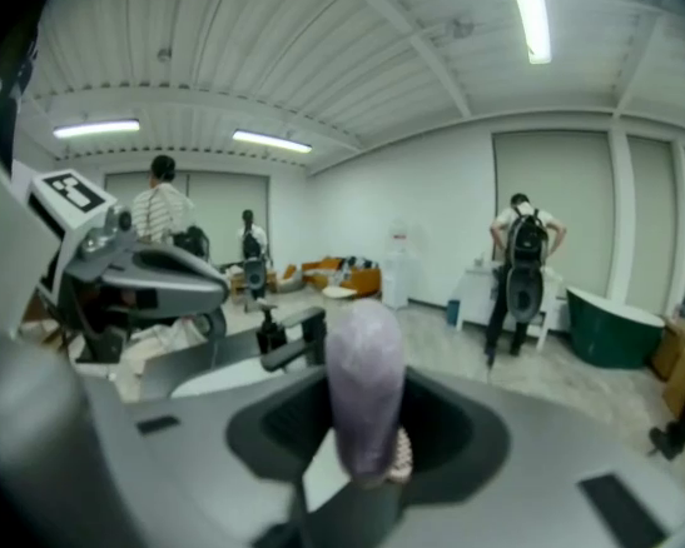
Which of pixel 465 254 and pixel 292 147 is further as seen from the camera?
pixel 292 147

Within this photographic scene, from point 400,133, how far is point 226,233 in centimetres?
391.0

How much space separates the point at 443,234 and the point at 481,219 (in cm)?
56.1

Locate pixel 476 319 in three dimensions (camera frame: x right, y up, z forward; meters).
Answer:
(1.497, -0.522, 1.760)

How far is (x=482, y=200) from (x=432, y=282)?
1.362m

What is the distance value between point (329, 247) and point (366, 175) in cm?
178.3

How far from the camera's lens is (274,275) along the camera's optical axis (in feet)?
12.724

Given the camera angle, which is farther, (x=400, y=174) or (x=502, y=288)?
(x=400, y=174)

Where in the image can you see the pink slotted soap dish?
(398, 458)

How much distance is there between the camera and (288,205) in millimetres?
4372

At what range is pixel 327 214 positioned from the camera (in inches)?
167.67

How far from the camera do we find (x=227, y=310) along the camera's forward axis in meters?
3.006

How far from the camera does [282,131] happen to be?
8.863 feet

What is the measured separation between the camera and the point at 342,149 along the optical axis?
11.085 feet

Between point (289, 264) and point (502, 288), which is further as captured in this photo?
point (289, 264)

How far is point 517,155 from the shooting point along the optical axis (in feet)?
5.019

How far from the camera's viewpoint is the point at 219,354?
550 mm

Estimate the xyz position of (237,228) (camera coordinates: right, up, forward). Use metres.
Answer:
(-2.371, 1.015, 3.958)
